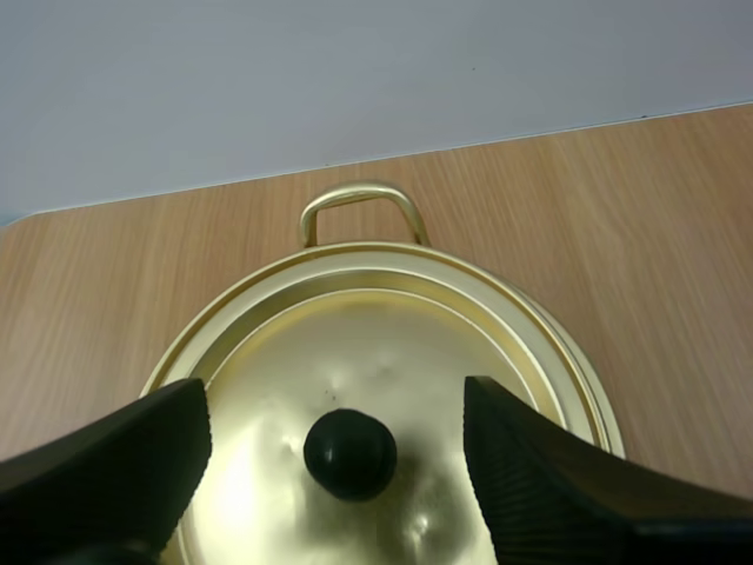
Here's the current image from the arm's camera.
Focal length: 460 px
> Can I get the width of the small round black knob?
~3.0 cm
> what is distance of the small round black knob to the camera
~13.6 cm
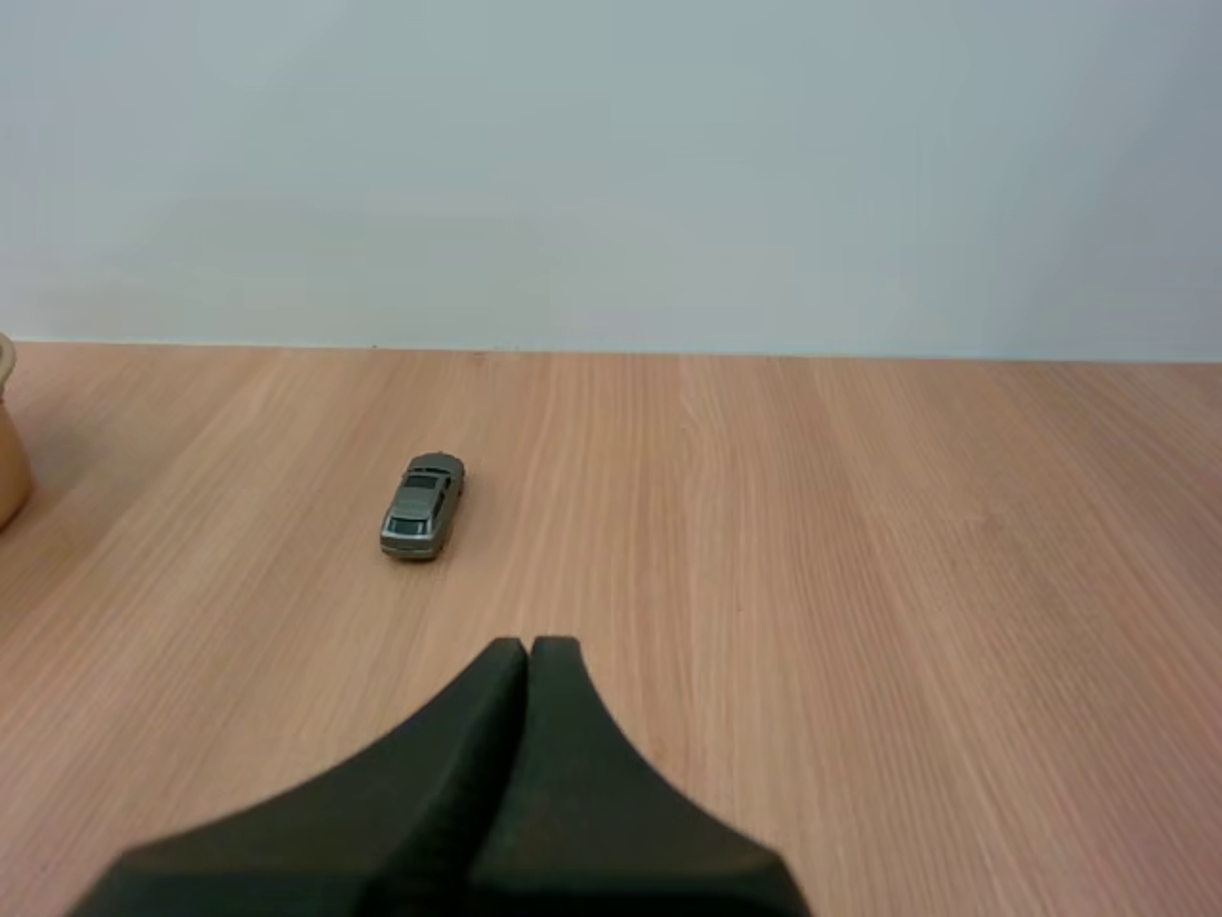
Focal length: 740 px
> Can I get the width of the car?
~2.7 cm
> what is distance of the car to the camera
~32.1 cm
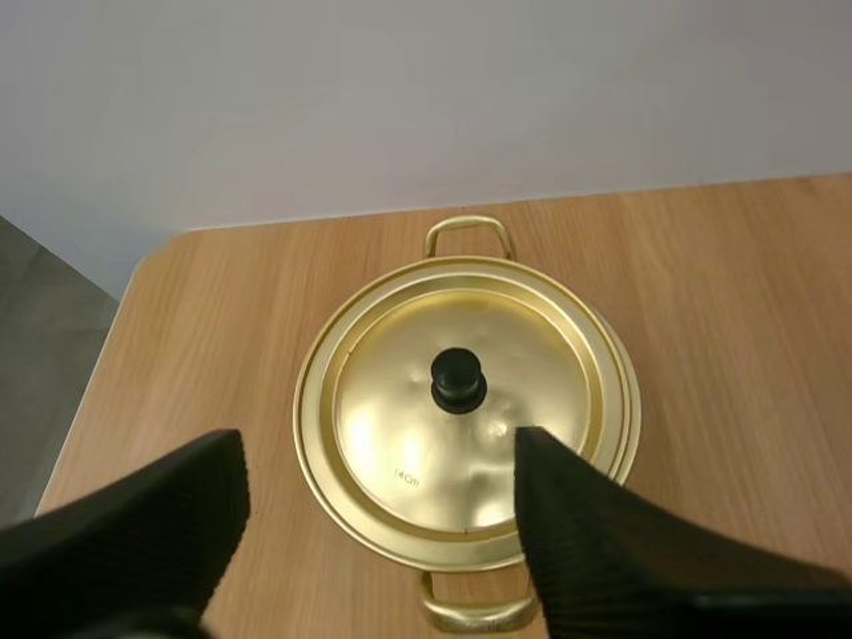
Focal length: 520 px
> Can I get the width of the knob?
~2.5 cm
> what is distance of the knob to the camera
~24.3 cm
